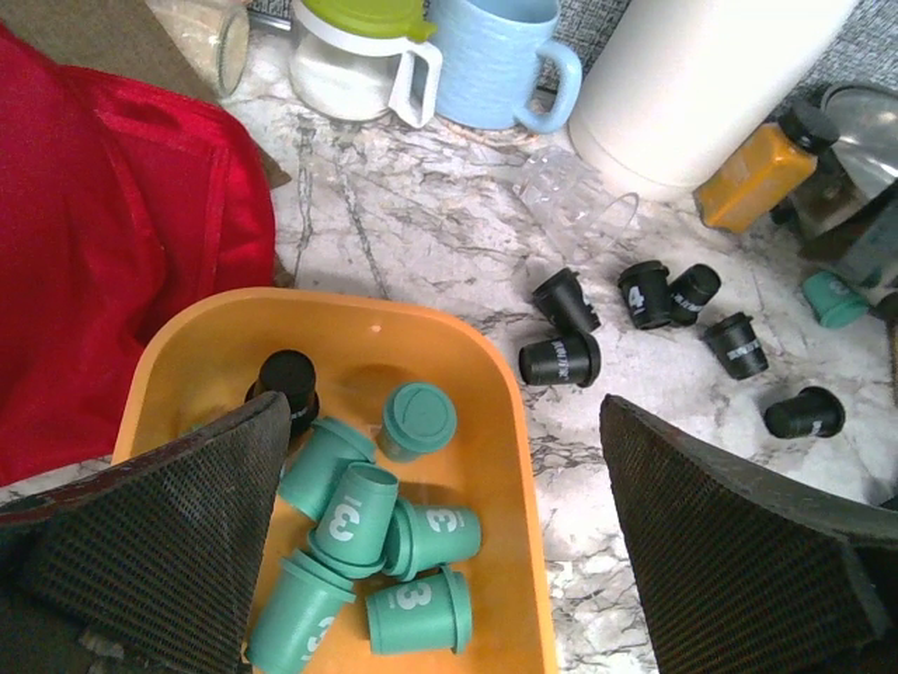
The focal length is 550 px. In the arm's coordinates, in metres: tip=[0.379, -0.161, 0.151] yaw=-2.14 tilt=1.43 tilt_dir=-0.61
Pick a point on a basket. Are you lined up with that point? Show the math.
Basket: at (528, 520)
Spot straight below the gripper: (359, 497)
Offset right in the image ≈ 0.068 m
Offset up in the image ≈ -0.009 m
Image right, in the arm's axes = (cos(yaw), sin(yaw)) = (cos(-2.14), sin(-2.14)) = (-0.539, -0.842)
Image up, in the arm's axes = (-sin(yaw), cos(yaw)) = (0.842, -0.539)
Move = offset right × image right + offset up × image up = 0.068 × (-0.539, -0.842) + (-0.009) × (0.842, -0.539) = (-0.044, -0.052) m
Target = tip + move = (0.379, -0.161) + (-0.044, -0.052) = (0.335, -0.213) m
Distance to move = √((-0.044)² + (-0.052)²) = 0.068 m
Lined up (within 0.02 m)? 0.068 ≥ 0.02, so no
